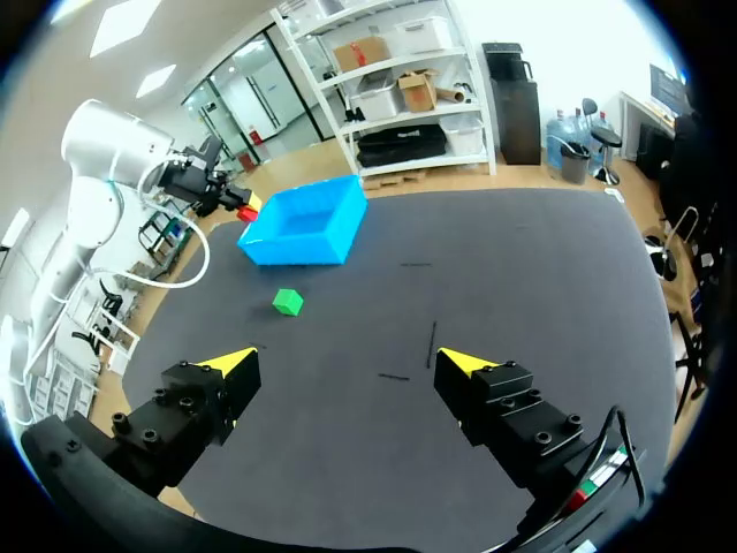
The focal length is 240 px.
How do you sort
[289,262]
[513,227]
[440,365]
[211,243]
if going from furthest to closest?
[211,243], [289,262], [513,227], [440,365]

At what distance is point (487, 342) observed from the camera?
23.5 centimetres

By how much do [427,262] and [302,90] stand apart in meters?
3.701

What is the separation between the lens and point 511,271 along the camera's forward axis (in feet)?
0.904

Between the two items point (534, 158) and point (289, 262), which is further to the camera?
point (534, 158)

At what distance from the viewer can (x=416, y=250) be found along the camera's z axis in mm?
363

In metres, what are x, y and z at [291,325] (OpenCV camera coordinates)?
(-0.098, 0.088, 0.362)

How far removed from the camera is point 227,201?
348 millimetres

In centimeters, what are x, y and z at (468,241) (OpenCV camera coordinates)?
(16.7, -4.1, 33.5)

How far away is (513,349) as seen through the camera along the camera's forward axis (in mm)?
216

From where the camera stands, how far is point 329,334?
0.325 m

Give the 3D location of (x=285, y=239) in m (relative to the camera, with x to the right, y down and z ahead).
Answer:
(-0.116, -0.049, 0.389)

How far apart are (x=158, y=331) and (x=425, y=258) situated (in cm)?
71.6

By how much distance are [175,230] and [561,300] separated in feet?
14.091

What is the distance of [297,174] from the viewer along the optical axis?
9.084ft

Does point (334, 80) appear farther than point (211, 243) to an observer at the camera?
Yes

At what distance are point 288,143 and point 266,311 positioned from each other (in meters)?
3.940

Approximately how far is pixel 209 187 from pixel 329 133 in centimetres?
350.3

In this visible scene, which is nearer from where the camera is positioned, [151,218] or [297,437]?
[297,437]

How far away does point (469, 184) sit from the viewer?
4.963 ft

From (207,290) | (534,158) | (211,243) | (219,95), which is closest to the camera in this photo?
(207,290)

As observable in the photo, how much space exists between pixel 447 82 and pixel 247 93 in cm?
331.0

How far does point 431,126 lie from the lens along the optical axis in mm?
1640
